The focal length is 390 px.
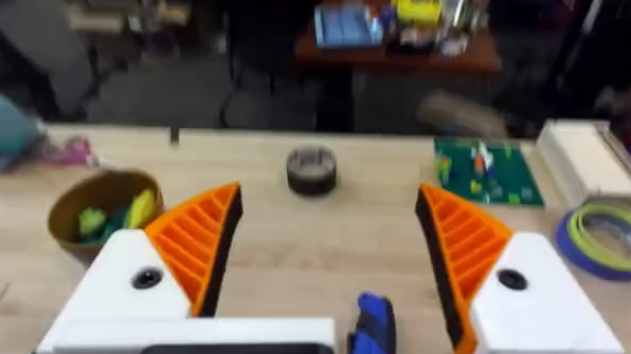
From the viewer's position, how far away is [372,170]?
70.2 centimetres

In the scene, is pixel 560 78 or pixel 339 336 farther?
pixel 560 78

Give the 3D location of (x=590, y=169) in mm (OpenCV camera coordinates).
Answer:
(445, -12, 622)

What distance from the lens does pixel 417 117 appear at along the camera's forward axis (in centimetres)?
235.0

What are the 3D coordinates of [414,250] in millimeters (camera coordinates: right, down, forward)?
(146, 109, 571)

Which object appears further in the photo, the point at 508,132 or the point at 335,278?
the point at 508,132

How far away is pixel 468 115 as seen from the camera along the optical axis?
2.184m

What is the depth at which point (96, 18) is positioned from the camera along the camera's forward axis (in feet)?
10.573

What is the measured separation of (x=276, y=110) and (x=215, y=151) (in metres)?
1.813

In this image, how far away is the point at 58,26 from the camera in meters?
3.078

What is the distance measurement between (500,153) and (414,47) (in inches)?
26.35

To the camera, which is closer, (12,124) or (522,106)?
(12,124)

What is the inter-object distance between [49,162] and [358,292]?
62.2cm

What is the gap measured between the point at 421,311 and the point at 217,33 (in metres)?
3.444

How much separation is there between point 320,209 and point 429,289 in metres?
0.206

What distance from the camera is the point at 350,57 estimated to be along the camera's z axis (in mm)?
1291

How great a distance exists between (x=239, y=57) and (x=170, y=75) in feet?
3.803

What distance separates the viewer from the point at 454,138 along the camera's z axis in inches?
87.31

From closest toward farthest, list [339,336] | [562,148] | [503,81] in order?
1. [339,336]
2. [562,148]
3. [503,81]

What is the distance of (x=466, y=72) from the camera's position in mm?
1267

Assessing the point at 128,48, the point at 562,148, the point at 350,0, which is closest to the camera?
the point at 562,148

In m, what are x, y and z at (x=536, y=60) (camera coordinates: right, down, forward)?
(1.722, -0.911, 2.983)

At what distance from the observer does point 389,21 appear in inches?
56.80
